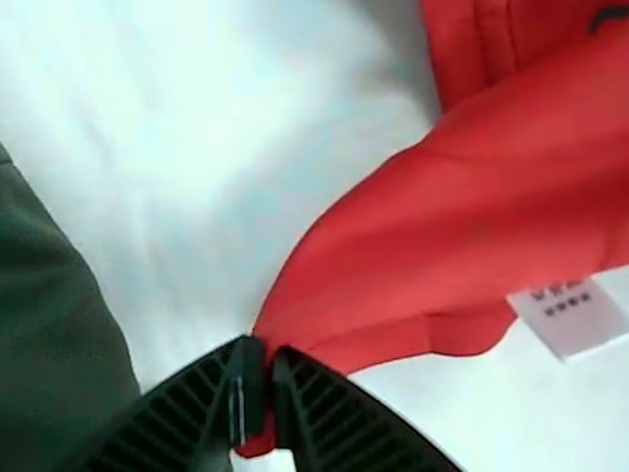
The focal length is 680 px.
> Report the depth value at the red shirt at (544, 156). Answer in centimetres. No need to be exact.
Around 14 cm.
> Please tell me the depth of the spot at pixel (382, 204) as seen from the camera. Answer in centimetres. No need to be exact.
It's 14 cm away.
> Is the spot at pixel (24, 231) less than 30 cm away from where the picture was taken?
Yes
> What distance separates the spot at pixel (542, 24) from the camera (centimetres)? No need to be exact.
15 cm or so.
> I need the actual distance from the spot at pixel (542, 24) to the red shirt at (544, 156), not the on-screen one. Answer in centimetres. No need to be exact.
Just about 3 cm.
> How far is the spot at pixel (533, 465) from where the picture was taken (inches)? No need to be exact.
7 in, roughly.
